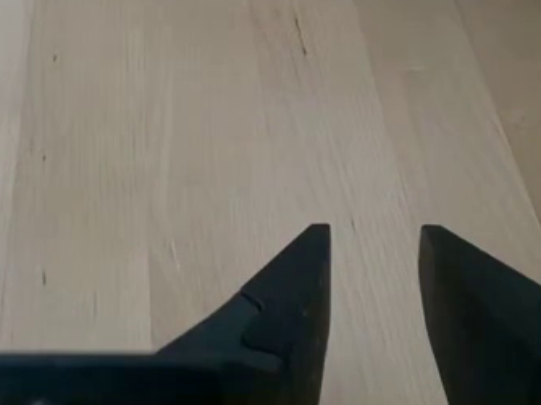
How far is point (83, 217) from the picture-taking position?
7.68 inches

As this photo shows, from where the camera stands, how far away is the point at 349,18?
0.230m

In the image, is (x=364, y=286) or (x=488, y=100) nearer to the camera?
(x=364, y=286)

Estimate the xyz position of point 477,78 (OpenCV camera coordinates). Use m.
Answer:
(0.089, -0.053, 0.215)

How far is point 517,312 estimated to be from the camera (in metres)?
0.067

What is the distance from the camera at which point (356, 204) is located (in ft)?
0.634

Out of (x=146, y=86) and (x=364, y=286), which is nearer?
(x=364, y=286)

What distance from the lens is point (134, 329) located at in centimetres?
17.8

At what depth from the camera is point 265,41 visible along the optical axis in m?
0.226

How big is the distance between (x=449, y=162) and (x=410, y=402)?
89mm

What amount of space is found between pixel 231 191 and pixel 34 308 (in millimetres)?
75

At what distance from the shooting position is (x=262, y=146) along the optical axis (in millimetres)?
205

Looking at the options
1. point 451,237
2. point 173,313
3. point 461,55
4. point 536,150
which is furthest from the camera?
point 461,55

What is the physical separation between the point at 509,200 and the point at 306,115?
0.086 meters

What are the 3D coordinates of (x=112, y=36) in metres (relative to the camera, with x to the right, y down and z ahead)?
(-0.067, -0.072, 0.229)

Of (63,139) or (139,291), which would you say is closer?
(139,291)

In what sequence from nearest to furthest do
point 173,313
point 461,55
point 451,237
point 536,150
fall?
point 451,237 → point 173,313 → point 536,150 → point 461,55

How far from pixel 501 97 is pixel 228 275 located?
0.438 ft

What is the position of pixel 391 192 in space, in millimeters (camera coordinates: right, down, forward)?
(46, -4, 194)

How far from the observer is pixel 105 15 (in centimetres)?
23.4

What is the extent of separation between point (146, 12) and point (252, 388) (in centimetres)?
22.4

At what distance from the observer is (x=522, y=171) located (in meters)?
0.196

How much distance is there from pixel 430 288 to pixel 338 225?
9.5cm
